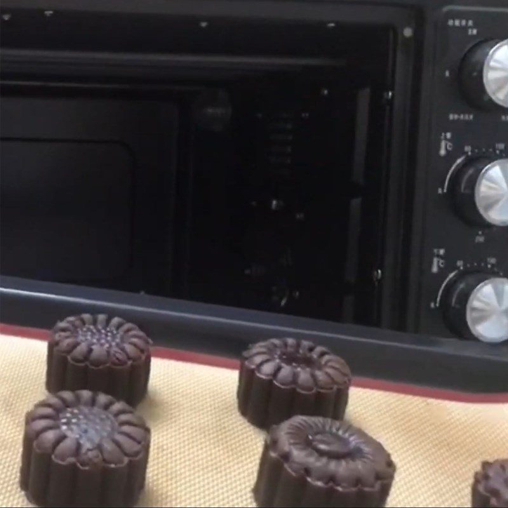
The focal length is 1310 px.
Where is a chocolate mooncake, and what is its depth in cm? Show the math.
Pixel: (291, 381)
Edge pixels: (238, 383), (350, 380)
Apparent size = √((350 − 238)² + (383 − 380)²) = 112 px
True size ≈ 4.8 cm
Distance from the camera = focal length × true size ÷ apparent size = 1310 × 4.8 ÷ 112 = 56.1 cm
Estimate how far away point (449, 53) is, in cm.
72.5
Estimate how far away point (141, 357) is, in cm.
56.5
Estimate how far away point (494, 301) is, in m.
0.730
